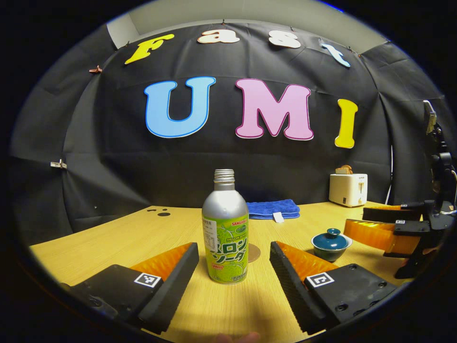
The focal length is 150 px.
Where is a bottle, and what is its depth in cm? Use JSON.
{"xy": [225, 212], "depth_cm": 17.5}
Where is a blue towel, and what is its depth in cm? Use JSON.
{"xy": [263, 210], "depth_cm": 53.8}
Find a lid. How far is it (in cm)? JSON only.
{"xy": [328, 241], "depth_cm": 21.8}
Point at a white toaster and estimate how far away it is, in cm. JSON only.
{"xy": [347, 184], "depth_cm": 53.8}
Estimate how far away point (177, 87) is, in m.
0.530
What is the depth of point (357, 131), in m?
0.596
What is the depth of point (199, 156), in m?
0.587
